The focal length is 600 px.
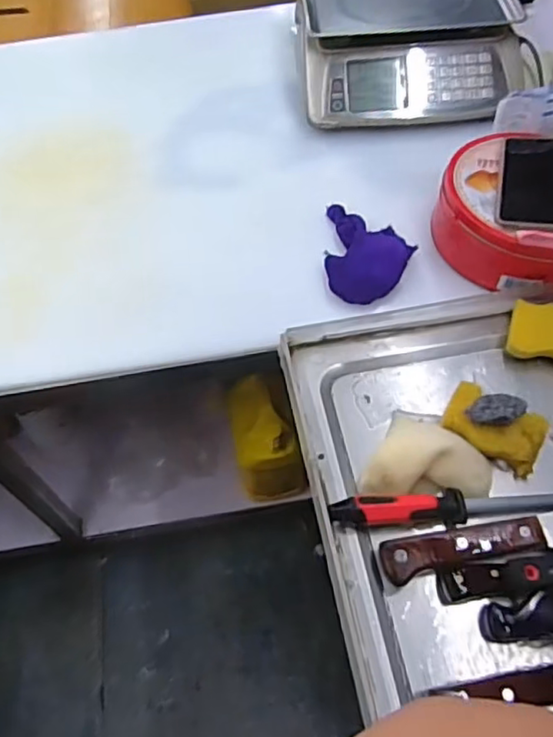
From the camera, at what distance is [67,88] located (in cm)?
119.5

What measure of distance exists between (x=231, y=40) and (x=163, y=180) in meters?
0.44

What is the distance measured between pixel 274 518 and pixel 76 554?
492mm

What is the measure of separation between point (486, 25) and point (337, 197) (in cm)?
37.9

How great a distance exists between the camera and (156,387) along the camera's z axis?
1366mm

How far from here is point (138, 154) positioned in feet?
3.23

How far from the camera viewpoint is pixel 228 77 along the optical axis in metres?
1.21

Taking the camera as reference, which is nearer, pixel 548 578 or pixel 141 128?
pixel 548 578

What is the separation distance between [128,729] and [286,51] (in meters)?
1.43

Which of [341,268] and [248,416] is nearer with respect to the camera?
[341,268]

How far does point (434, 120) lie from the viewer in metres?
0.97

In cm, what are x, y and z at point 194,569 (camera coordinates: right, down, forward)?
(-19.4, 46.3, 141.4)

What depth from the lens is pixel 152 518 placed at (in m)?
1.32

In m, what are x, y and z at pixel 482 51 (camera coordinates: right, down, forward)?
(0.327, -0.508, 0.967)

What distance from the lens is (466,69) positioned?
95.9cm

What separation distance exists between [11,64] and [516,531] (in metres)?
1.23

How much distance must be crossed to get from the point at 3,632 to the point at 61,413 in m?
0.53

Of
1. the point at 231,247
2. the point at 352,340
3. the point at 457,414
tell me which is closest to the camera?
the point at 457,414

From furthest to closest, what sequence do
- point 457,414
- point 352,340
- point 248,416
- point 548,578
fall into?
point 248,416 → point 352,340 → point 457,414 → point 548,578

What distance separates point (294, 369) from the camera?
748 mm

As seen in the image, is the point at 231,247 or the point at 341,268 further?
the point at 231,247

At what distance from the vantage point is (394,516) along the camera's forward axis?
658 millimetres

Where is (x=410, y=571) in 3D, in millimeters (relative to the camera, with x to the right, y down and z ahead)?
(130, 199, 621)
